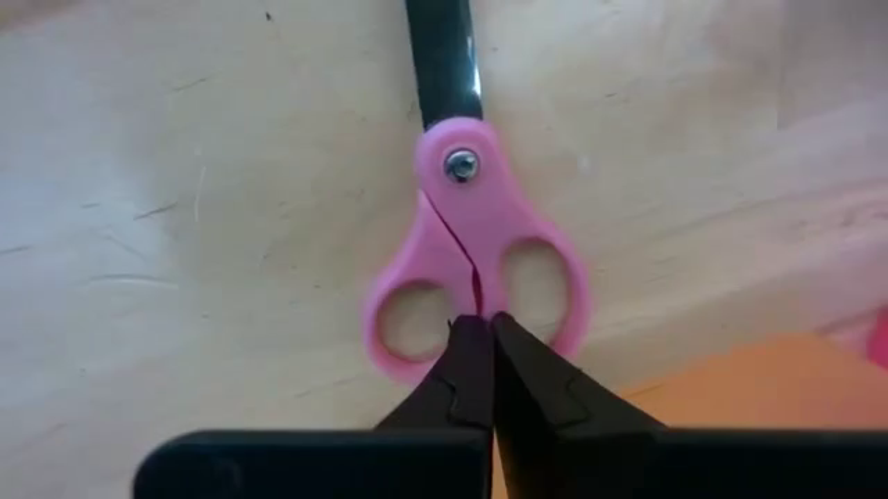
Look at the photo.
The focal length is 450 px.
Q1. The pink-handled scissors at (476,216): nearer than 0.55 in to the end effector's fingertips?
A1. no

